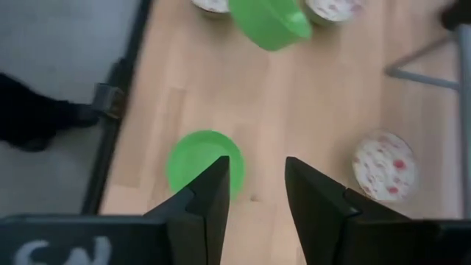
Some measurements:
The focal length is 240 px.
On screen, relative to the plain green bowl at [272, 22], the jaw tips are lower.
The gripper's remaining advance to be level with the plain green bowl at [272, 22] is 18.9 centimeters.
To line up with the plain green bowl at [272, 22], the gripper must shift right.
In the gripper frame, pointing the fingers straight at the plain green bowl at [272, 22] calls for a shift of 3.0 centimeters to the right and 7.8 centimeters up.
